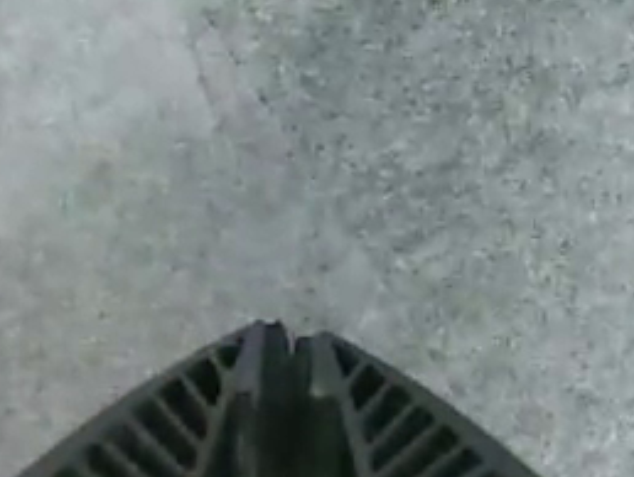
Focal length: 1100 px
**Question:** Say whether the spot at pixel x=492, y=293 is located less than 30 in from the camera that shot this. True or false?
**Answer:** true

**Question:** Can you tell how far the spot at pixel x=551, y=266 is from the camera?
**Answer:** 12.6 in

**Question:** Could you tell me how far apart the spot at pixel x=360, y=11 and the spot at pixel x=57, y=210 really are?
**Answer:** 4.1 in

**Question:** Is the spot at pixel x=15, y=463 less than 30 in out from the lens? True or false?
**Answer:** true

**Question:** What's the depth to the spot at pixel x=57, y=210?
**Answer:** 12.6 in

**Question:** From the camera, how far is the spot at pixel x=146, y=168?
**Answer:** 12.6 in

